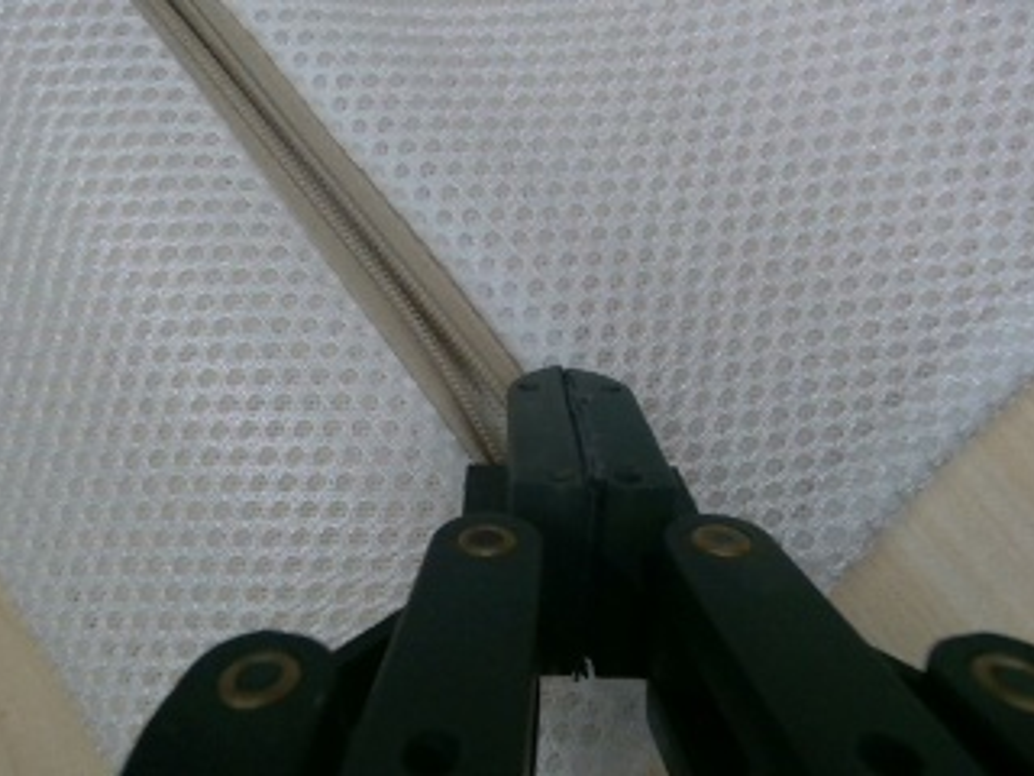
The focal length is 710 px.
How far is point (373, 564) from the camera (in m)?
0.10
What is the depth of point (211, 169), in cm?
12.5
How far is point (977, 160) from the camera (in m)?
0.10
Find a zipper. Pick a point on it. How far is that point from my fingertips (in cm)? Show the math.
Where the fingertips would meet: at (558, 428), depth ≈ 11.2 cm
Zipper: at (450, 347), depth ≈ 10.2 cm
Ahead = object depth − fingertip depth = 10.2 − 11.2 = -1.0 cm
Right of the fingertips ≈ -1.6 cm
Down from the fingertips ≈ -1.2 cm
Straight-line distance = √(ahead² + right² + down²) = √((-1.0)² + (-1.6)² + (-1.2)²) = 2.2 cm
